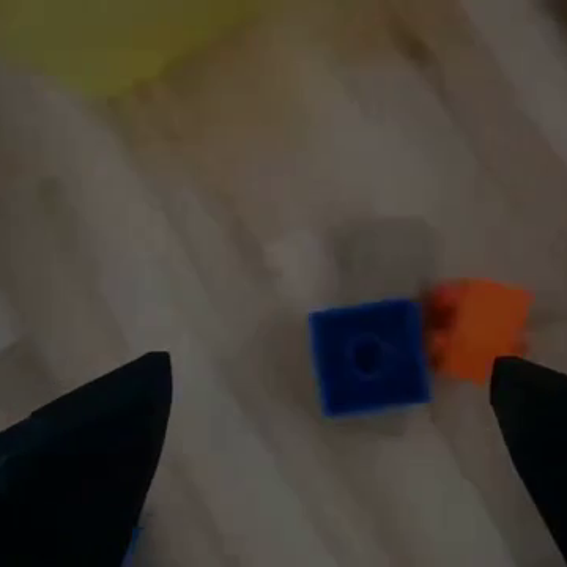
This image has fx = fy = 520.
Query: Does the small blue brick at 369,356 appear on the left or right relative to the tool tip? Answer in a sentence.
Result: To line up with the small blue brick at 369,356, the gripper must shift right.
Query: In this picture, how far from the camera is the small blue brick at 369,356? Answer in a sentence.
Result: Along the camera's viewing axis, the small blue brick at 369,356 is 16cm out.
